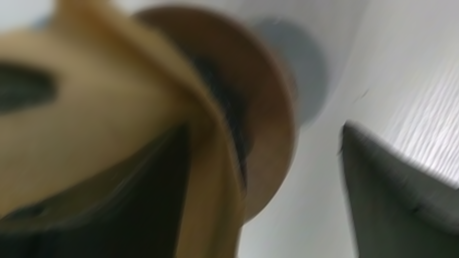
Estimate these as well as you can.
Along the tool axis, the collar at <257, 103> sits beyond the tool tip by 0.7 inches.
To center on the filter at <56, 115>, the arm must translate left.
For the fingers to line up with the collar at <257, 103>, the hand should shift 0.1 inches to the left.
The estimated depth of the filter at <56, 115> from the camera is 5.2 inches.
